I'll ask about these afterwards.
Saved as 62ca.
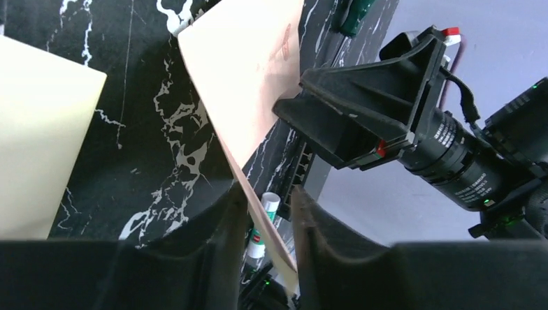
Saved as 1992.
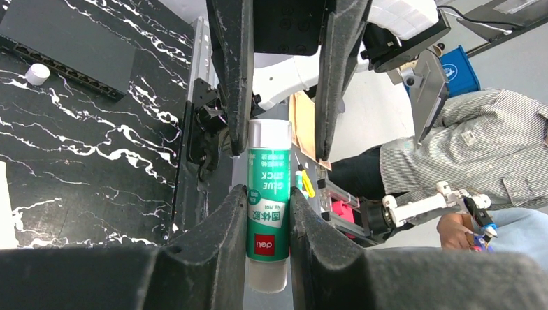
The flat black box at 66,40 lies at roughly 41.0 centimetres from the camera.
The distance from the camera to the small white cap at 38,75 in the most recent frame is 36.9 centimetres.
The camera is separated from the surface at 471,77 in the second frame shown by 225.2 centimetres.
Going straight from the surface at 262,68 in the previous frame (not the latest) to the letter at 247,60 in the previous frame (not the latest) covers 2.2 centimetres.
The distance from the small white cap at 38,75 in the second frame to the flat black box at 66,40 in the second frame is 7.2 centimetres.
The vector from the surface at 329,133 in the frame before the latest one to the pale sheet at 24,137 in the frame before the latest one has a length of 21.6 centimetres.
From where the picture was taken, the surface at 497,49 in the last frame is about 252.4 centimetres away.
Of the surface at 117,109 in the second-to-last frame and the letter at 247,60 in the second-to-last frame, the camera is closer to the surface at 117,109 in the second-to-last frame.
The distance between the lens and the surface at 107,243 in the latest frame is 38.7 centimetres.
